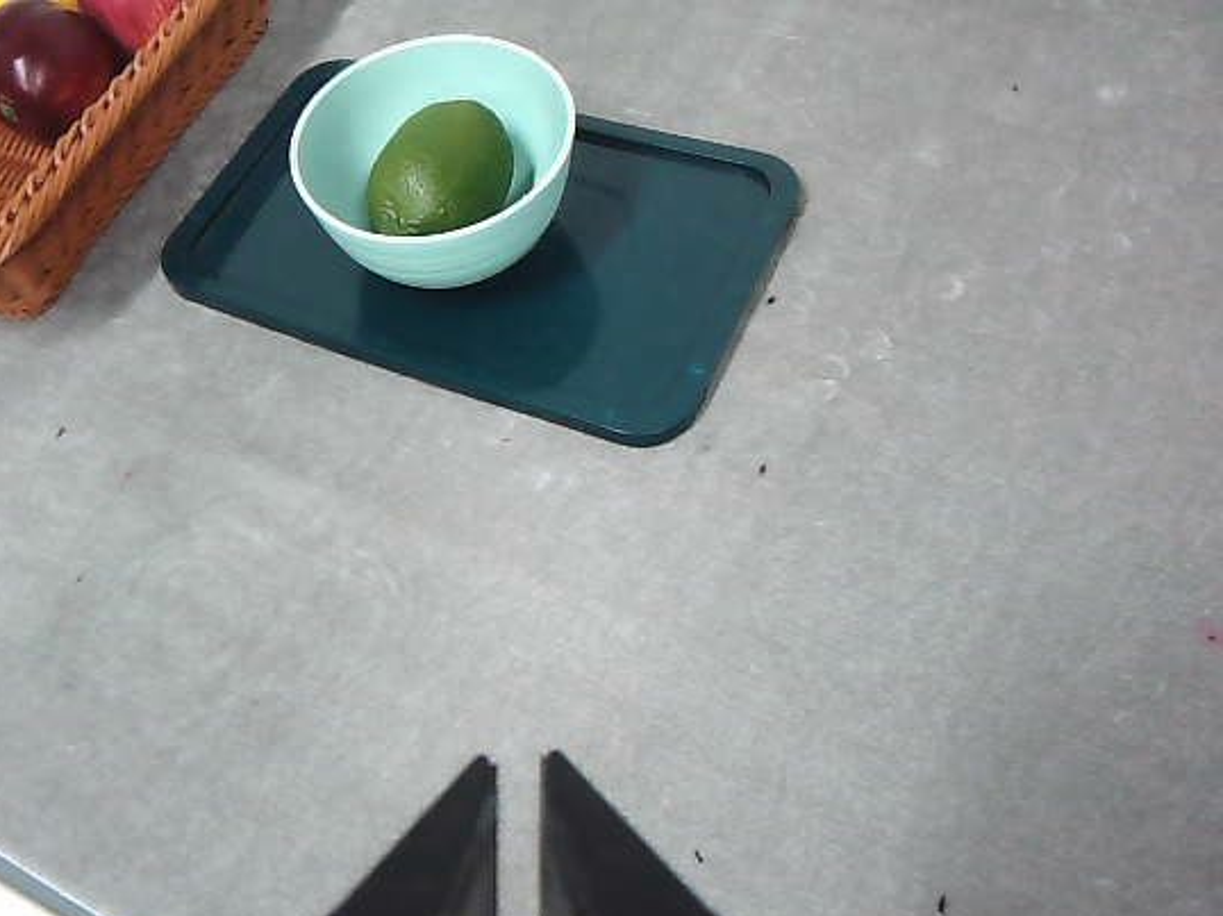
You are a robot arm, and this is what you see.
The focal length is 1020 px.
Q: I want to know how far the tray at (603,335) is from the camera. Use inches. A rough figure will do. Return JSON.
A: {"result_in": 17}
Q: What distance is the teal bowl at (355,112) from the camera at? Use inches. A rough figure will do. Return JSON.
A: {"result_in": 17}
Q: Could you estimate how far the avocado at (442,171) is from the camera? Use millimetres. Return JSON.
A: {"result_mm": 410}
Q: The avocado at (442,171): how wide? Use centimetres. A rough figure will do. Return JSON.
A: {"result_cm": 6}
